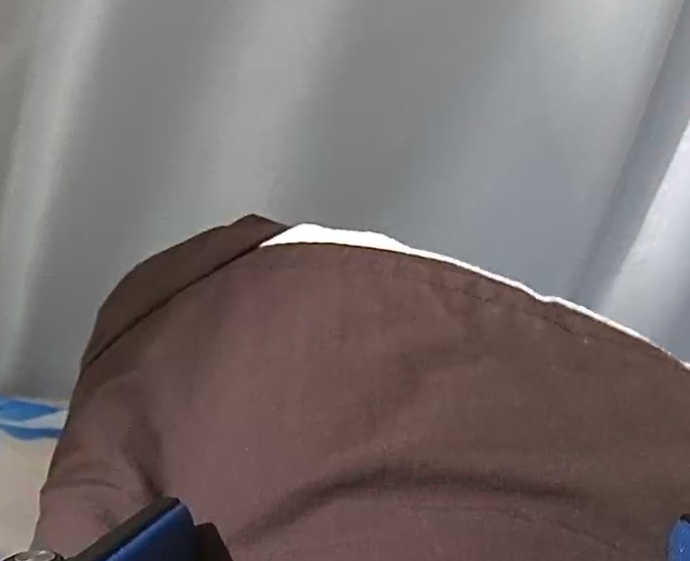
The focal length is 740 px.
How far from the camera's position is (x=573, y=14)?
36.5cm

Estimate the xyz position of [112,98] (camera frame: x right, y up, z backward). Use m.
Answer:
(-0.120, 0.094, -0.358)

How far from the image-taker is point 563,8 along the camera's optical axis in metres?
0.364

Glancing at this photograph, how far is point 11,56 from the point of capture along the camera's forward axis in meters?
0.339

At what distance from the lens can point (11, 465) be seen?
0.257 meters

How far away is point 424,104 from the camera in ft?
1.265

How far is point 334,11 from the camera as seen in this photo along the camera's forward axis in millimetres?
356

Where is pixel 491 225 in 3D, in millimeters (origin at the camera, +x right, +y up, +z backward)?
(85, 32, -421)

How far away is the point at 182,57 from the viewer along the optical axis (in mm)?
356

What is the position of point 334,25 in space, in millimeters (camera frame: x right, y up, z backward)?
(-7, 130, -360)

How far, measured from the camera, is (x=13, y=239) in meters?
0.380

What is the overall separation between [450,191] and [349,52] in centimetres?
9.8

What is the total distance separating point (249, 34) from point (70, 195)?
0.414ft

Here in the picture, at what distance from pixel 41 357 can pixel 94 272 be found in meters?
0.067

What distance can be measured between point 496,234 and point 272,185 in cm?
13.3

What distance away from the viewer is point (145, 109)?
364 millimetres

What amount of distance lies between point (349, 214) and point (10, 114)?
7.66 inches
